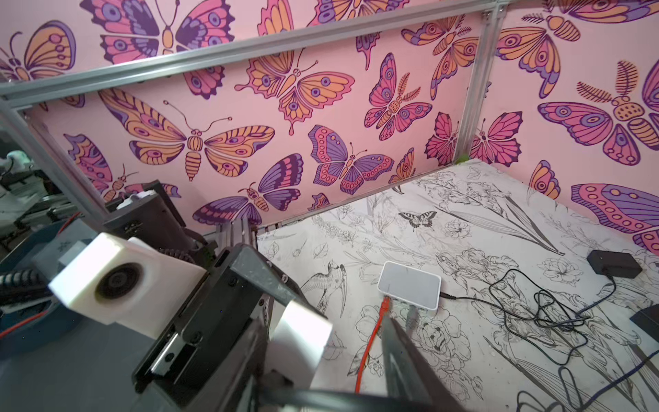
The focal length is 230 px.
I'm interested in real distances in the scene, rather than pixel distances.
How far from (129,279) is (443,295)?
1.448 ft

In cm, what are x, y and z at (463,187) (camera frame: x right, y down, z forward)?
(38.3, -3.3, 63.4)

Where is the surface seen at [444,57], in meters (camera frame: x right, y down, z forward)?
(0.317, -0.349, 0.606)

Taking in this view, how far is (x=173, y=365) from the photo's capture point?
16.0 centimetres

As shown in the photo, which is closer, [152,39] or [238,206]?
[152,39]

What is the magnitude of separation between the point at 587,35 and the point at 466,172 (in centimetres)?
33.2

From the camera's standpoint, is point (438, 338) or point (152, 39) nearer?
point (438, 338)

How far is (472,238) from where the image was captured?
50.7 cm

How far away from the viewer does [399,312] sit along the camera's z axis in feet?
1.35

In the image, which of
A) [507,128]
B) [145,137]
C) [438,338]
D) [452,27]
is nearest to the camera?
[438,338]

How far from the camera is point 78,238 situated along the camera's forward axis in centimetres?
11.9

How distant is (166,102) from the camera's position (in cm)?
47.5

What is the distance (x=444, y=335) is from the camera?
37.4 centimetres

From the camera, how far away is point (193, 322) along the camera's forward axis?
15.8 centimetres

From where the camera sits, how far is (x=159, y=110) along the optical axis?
0.48 m

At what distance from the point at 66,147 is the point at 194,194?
241 mm

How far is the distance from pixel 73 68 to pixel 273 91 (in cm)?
34.9
